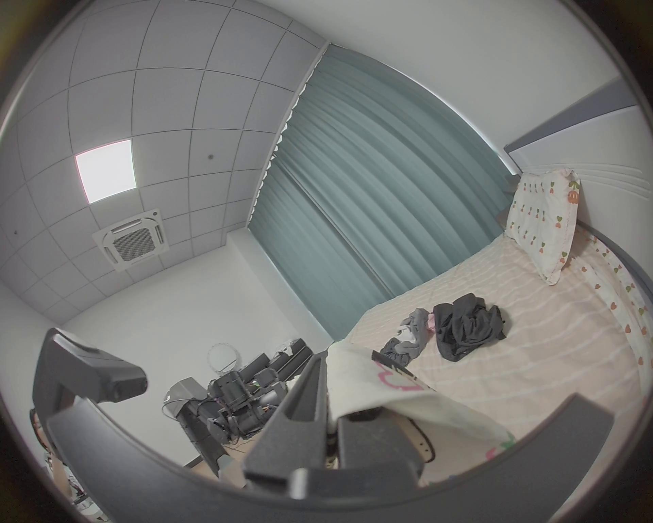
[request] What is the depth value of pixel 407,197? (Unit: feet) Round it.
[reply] 5 feet.
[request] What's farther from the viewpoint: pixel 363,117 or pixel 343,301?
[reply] Pixel 343,301.
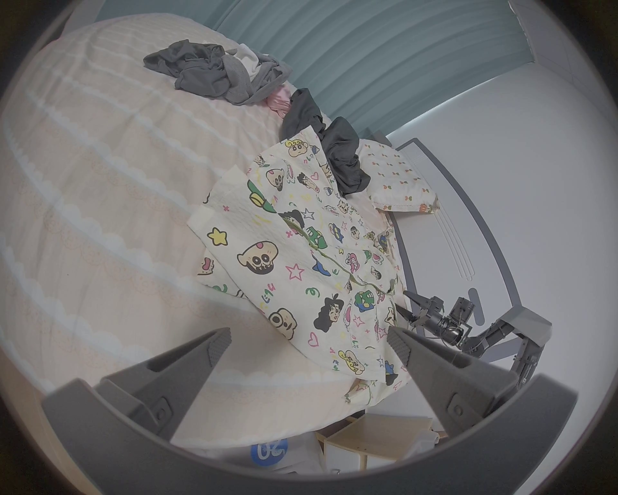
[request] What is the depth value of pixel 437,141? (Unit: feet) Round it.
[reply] 3 feet.
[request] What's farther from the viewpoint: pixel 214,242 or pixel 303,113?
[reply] Pixel 303,113.
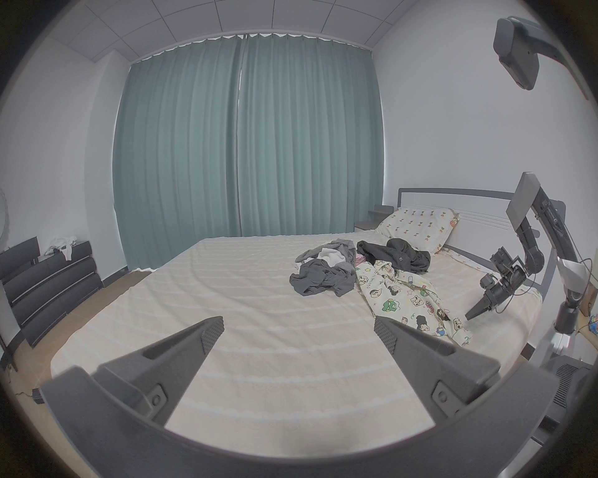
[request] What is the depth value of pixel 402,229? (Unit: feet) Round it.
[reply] 4 feet.
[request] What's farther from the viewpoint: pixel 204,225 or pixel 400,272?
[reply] Pixel 204,225.
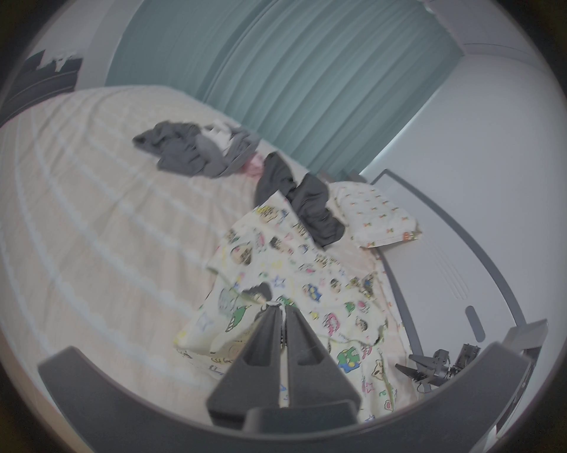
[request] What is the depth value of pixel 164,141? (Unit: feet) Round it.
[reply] 1 foot.
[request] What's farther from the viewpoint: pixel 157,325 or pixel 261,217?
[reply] Pixel 261,217.
